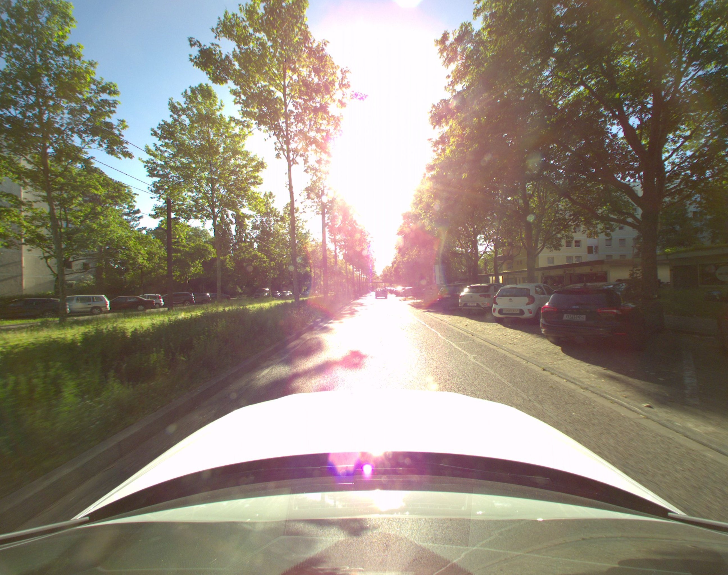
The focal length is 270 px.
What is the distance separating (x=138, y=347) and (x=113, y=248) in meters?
42.5

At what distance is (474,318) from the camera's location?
1247 centimetres

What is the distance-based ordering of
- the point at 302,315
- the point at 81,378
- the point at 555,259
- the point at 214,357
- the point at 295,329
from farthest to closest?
the point at 555,259
the point at 302,315
the point at 295,329
the point at 214,357
the point at 81,378

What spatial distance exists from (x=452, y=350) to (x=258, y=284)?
2462 inches

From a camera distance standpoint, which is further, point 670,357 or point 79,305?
point 79,305

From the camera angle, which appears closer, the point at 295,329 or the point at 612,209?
the point at 295,329

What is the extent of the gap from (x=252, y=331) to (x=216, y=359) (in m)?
2.24

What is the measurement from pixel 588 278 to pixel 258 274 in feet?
188

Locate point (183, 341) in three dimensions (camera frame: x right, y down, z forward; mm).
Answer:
(-3540, 1040, 5196)

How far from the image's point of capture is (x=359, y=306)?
22.9 meters

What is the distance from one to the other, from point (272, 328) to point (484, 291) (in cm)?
941

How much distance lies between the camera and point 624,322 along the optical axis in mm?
5438

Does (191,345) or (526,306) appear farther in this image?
(526,306)

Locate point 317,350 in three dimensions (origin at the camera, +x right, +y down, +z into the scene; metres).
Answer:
(-1.30, 1.60, 6.84)

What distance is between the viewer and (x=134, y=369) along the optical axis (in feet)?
13.5

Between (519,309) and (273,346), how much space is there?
27.4ft

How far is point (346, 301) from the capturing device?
26563 mm

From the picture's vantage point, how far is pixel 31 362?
3385 millimetres

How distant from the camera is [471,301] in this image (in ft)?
43.4

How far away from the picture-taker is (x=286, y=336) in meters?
8.07

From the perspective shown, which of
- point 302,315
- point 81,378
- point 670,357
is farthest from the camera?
point 302,315

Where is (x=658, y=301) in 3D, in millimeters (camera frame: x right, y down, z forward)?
(7857, 420, 7398)

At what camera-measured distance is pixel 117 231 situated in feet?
86.8
